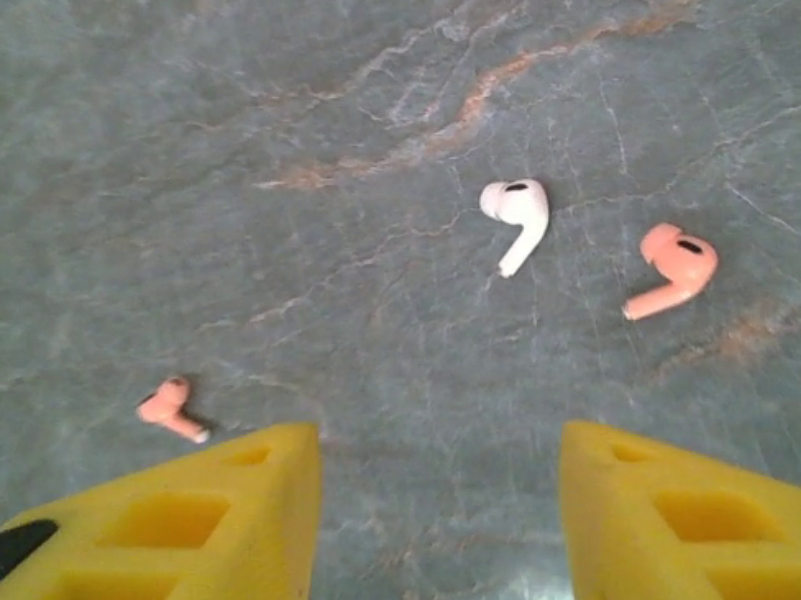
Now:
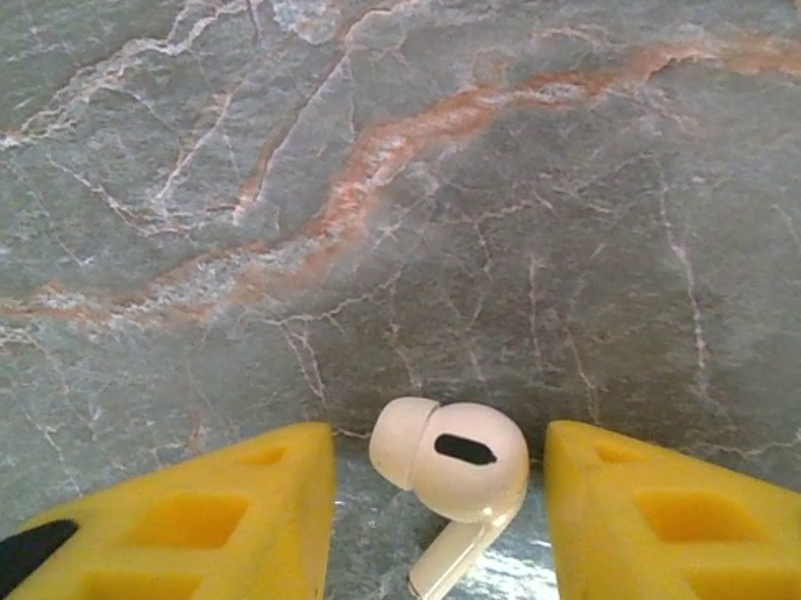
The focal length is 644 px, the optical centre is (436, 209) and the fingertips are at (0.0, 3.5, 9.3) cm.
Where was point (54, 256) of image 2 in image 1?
[347, 144]
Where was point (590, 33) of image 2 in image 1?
[568, 25]
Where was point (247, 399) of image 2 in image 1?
[429, 199]
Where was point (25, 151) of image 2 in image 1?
[338, 100]
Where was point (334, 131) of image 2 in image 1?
[467, 76]
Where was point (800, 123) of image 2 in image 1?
[655, 51]
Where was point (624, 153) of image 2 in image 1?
[585, 71]
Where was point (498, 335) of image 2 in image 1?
[536, 156]
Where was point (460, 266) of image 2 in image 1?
[519, 127]
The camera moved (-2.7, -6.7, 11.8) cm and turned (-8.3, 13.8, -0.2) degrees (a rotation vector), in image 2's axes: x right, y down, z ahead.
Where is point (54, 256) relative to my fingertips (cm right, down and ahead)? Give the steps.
In image 1: (347, 144)
Lens distortion: small
With the camera's turn undone = (347, 144) rotated by (8.3, -13.8, 0.2) degrees = (175, 39)
Parallax in y = 39 - 256 = -217 px
Pixels from centre = 39 - 209 = -170 px
Depth = (focal length · move down - pixels from centre · move ahead) / parallax = (644 · (-6.7) - (-170) · 11.8) / (-217) = (-4314.8 - (-2006)) / (-217) = -2308.8 / (-217) = 10.6 cm
Right of the camera = (x - centre x) · depth / focal length = (54 - 436) · 10.6 / 644 = -6.3 cm
Down from the camera = (y - centre y) · depth / focal length = (256 - 209) · 10.6 / 644 = 0.8 cm
From the fingertips = (right, down, depth) - fingertips = (-6.3, 0.8, 10.6) - (0.0, 3.5, 9.3) = (-6.3, -2.7, 1.3) cm
Between the fingers? no
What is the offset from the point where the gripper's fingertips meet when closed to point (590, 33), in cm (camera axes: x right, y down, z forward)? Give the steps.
In image 1: (568, 25)
Lens distortion: small
With the camera's turn undone = (568, 25) rotated by (8.3, -13.8, 0.2) degrees = (414, -76)
Parallax in x = 414 - 590 = -176 px
Pixels from centre = 414 - 436 = -22 px
Depth = (focal length · move right - pixels from centre · move ahead) / parallax = (644 · (-2.7) - (-22) · 11.8) / (-176) = (-1738.8 - (-259.6)) / (-176) = -1479.2 / (-176) = 8.4 cm
Right of the camera = (x - centre x) · depth / focal length = (590 - 436) · 8.4 / 644 = 2.0 cm
Down from the camera = (y - centre y) · depth / focal length = (33 - 209) · 8.4 / 644 = -2.3 cm
From the fingertips = (right, down, depth) - fingertips = (2.0, -2.3, 8.4) - (0.0, 3.5, 9.3) = (2.0, -5.8, -0.9) cm
Between the fingers? no
